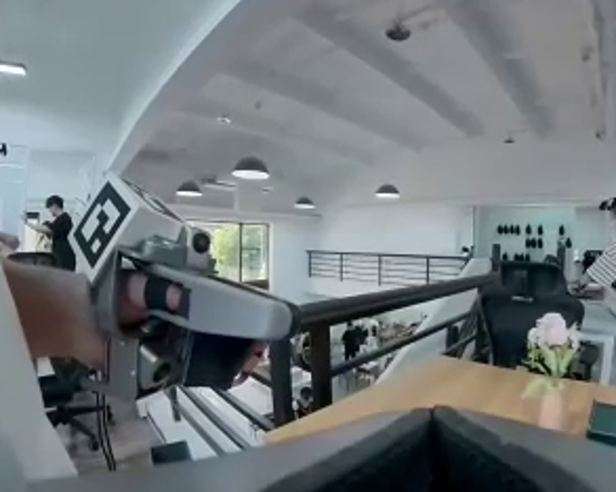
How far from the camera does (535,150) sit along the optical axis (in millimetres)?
4673

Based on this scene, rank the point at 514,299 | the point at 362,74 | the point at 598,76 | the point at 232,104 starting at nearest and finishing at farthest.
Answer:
the point at 514,299 < the point at 598,76 < the point at 362,74 < the point at 232,104

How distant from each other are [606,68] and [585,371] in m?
3.463

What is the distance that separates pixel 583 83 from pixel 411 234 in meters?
3.906

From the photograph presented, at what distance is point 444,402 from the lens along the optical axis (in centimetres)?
79.2

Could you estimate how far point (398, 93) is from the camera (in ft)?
14.977

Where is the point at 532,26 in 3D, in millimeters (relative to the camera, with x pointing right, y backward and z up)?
(2119, -2361, 2403)

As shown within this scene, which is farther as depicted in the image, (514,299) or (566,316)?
(514,299)

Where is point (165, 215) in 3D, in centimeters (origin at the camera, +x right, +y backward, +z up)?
(-12.1, -27.8, 2.5)

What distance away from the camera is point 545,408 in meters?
0.529

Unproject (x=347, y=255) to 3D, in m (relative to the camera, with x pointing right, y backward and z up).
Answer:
(0.775, -6.391, -0.187)

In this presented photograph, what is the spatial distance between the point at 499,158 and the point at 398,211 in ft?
7.293

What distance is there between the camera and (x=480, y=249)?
16.816 feet

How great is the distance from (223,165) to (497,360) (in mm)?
6644

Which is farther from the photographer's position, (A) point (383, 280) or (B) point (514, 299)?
(A) point (383, 280)

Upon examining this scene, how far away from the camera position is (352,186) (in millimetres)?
6653

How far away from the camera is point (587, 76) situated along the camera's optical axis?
2643mm

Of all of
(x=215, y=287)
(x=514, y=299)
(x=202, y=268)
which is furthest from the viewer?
(x=514, y=299)

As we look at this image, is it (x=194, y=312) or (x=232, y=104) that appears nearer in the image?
(x=194, y=312)

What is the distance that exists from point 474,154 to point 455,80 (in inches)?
73.62

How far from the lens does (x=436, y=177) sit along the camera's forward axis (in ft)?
18.849

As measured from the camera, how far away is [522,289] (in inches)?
43.90

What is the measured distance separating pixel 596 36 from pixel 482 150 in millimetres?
3493
